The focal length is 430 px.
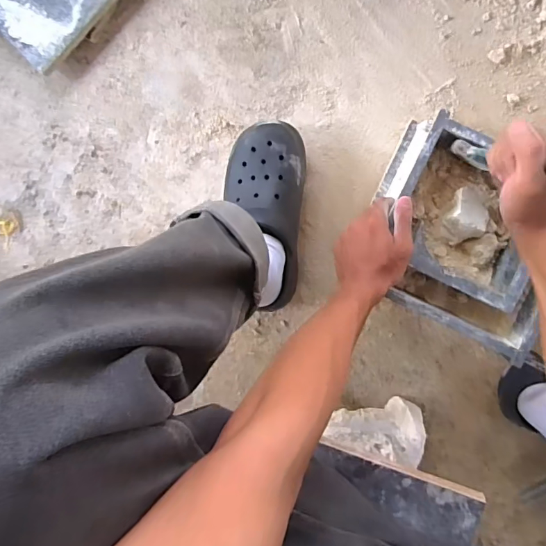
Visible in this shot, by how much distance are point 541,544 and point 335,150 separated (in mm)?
723

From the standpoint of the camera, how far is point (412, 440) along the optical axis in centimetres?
59.7

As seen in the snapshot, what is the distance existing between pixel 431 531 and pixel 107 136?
0.71 metres

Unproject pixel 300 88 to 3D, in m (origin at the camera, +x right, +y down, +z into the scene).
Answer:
(0.045, -0.289, 0.632)

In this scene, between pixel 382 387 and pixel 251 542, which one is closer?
pixel 251 542

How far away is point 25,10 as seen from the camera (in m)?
0.66

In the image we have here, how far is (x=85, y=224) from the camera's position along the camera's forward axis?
0.73 metres

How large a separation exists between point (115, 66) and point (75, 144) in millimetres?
142

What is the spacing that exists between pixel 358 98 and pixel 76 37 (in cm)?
44.4

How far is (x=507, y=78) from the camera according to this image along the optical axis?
1.893ft

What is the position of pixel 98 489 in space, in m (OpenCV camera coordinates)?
(-0.076, 0.095, 0.223)

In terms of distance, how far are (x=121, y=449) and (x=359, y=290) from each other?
0.927 ft

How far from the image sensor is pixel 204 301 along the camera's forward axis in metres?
0.39

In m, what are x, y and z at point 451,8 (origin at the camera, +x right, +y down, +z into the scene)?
(0.270, -0.401, 0.575)

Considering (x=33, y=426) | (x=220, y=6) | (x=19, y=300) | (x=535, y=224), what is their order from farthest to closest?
(x=220, y=6) → (x=535, y=224) → (x=19, y=300) → (x=33, y=426)

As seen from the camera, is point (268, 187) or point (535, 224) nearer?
point (535, 224)

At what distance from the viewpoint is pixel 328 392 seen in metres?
0.33

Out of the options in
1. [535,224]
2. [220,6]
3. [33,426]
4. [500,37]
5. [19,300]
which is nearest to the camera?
[33,426]

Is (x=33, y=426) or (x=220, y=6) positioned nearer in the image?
(x=33, y=426)

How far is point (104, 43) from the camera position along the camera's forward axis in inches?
26.70

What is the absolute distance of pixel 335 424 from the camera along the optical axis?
62.4cm

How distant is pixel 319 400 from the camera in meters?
0.31

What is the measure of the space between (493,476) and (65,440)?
70.9 centimetres
